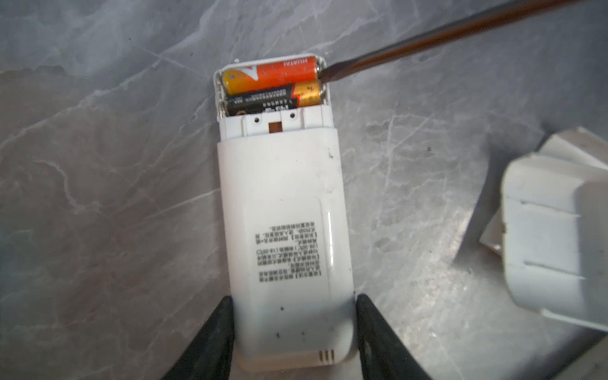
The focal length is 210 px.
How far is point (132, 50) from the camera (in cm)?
11.8
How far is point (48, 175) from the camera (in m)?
0.123
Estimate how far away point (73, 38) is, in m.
0.123
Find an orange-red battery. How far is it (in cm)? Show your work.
Pixel: (260, 77)
Edges: (223, 83), (317, 66)
Apparent span = sqrt((317 - 223)^2 + (83 - 66)^2) = 96 px
Physical span ≈ 4.3 cm
Distance = focal length * physical span / apparent span = 210 * 4.3 / 96 = 9.4 cm
